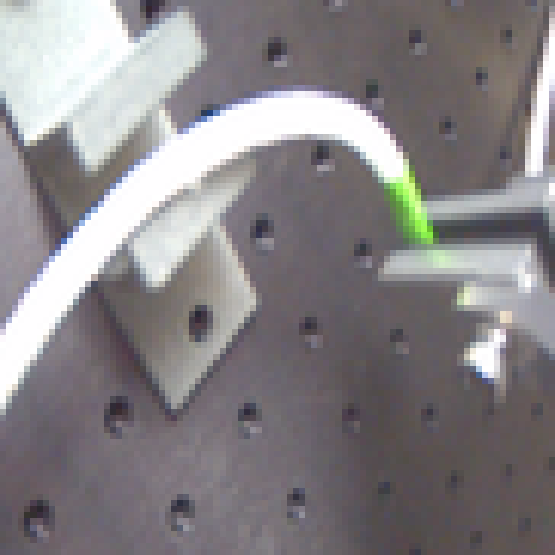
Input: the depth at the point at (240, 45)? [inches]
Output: It's about 6.0 inches away.
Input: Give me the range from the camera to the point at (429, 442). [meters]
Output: Maybe 0.201 meters.
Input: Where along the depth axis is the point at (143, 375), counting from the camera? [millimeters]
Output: Around 140 millimeters.
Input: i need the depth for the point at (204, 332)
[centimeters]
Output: Roughly 14.9 centimeters.
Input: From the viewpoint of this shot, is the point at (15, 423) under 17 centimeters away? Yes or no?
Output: Yes.
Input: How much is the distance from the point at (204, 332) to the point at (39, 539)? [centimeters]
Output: It comes to 5.2 centimeters.
